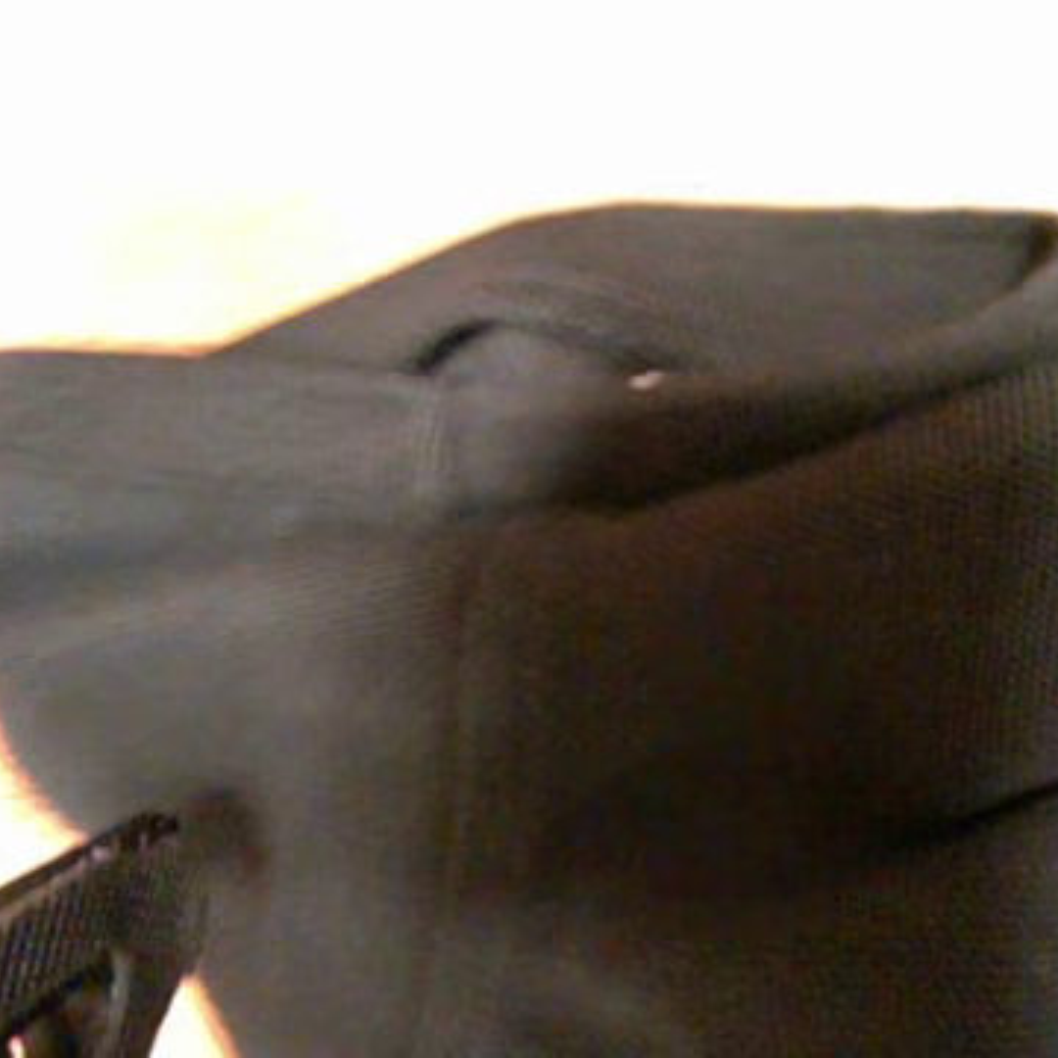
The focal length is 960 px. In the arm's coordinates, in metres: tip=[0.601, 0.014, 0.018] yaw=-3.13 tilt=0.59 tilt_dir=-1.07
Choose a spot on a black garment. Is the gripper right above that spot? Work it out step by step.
Black garment: at (474, 618)
Where the gripper would land: (693, 820)
Offset right in the picture ≈ -0.029 m
Offset up in the picture ≈ 0.024 m
Picture right, in the arm's axes = (cos(yaw), sin(yaw)) = (cos(-3.13), sin(-3.13)) = (-1.000, -0.012)
Picture up, in the arm's axes = (-sin(yaw), cos(yaw)) = (0.012, -1.000)
Move = offset right * picture right + offset up * picture up = -0.029 * (-1.000, -0.012) + 0.024 * (0.012, -1.000) = (0.029, -0.024) m
New position = tip + move = (0.601, 0.014) + (0.029, -0.024) = (0.630, -0.010) m
Length of the move = sqrt(0.029^2 + (-0.024)^2) = 0.038 m
Lined up (within 0.02 m)? 0.038 >= 0.02, so no
